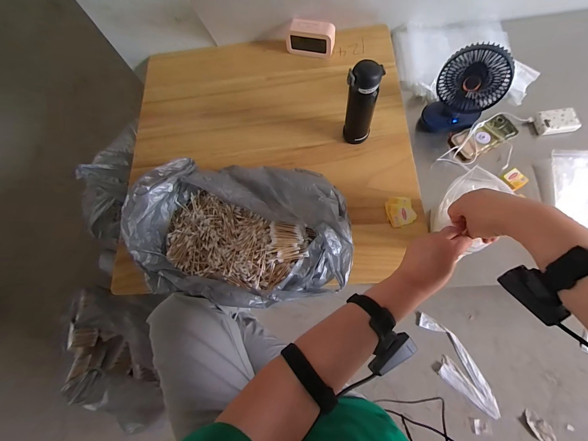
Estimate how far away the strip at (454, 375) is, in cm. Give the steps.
Edges: (418, 311), (494, 419)
Real span ~ 47.4 cm
Apparent span = sqrt((494 - 418)**2 + (419 - 311)**2) = 132 px
Focal length ~ 270 px
Distance from the camera = focal length * real span / apparent span = 270 * 47.4 / 132 = 97.0 cm
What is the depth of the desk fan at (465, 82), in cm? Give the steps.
Edges: (504, 48), (421, 131)
Real span ~ 29.0 cm
Apparent span = sqrt((504 - 421)**2 + (131 - 48)**2) = 117 px
Distance from the camera = focal length * real span / apparent span = 270 * 29.0 / 117 = 66.9 cm
